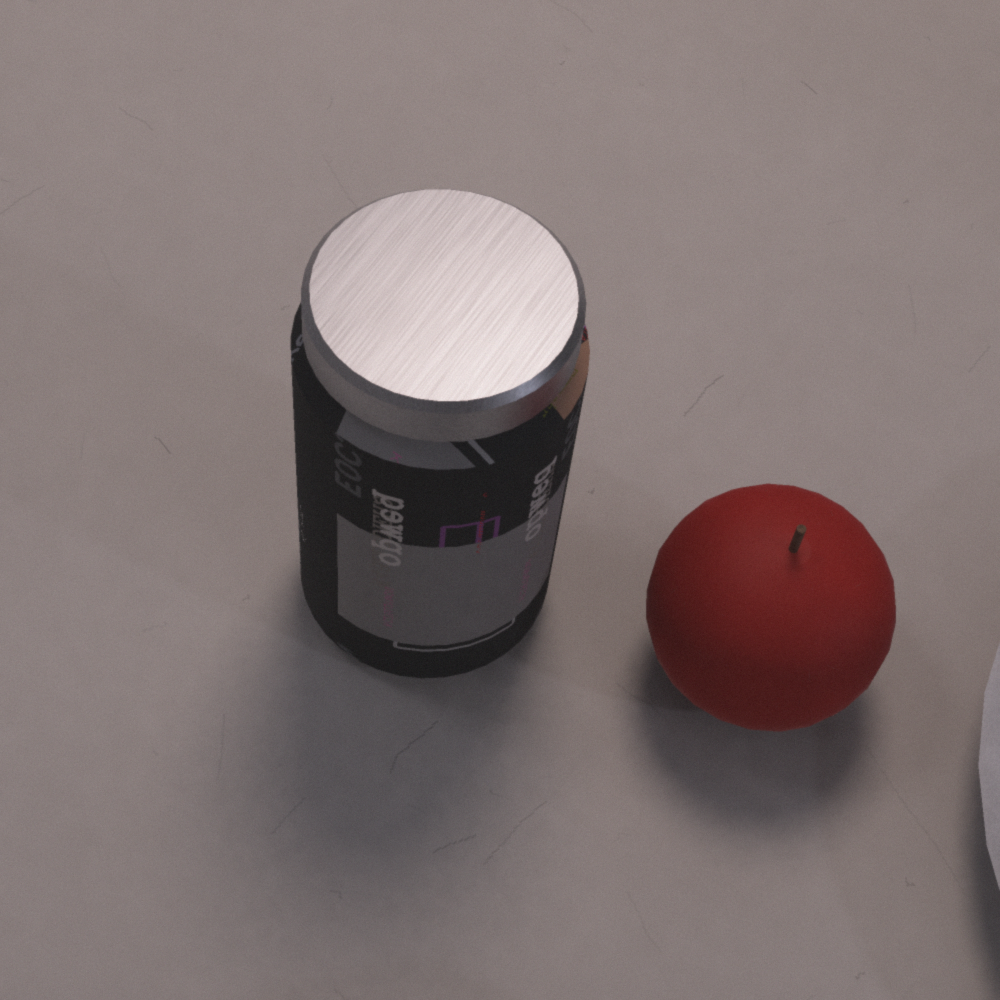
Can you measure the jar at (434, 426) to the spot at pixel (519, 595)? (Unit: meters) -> 0.092 m
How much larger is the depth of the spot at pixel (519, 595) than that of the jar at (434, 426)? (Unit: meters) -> 0.079 m
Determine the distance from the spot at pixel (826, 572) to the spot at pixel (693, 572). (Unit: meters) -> 0.034 m
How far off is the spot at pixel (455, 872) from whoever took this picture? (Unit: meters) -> 0.480 m
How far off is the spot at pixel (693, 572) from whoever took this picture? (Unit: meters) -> 0.472 m
